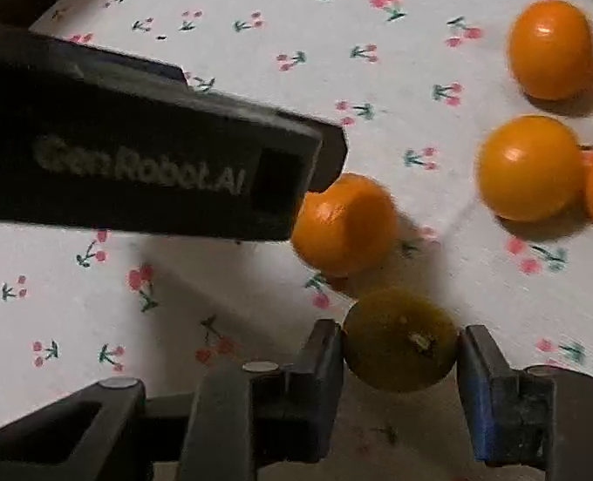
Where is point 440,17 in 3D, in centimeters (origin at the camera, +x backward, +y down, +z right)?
(-25.5, -9.3, 5.9)

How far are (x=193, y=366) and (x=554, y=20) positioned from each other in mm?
172

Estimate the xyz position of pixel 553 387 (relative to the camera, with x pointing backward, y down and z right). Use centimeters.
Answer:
(-9.3, 2.3, 3.9)

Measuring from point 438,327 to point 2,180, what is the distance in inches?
3.80

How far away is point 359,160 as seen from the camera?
23.4 centimetres

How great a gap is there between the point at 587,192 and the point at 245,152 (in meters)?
0.130

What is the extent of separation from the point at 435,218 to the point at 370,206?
3.1 centimetres

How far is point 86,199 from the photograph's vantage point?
85 mm

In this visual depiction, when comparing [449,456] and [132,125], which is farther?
[449,456]

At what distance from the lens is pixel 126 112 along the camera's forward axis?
0.083m

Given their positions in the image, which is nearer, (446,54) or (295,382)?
(295,382)

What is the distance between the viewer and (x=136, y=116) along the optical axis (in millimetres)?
85

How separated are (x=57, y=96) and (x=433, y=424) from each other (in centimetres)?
14.9

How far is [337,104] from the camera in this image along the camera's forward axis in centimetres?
24.9

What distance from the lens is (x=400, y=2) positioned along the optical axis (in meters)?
0.265

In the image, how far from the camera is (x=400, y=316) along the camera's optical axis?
0.456 feet

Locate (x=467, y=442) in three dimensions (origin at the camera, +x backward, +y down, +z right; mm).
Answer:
(-179, 60, 48)

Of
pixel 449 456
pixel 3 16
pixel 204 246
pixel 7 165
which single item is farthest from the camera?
pixel 3 16

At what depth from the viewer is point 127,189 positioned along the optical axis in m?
0.089

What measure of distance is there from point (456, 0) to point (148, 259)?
164 millimetres

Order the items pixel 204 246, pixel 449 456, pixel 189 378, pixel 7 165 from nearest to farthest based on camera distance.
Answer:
pixel 7 165 < pixel 449 456 < pixel 189 378 < pixel 204 246

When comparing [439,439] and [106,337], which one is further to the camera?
[106,337]

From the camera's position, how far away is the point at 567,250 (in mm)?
196
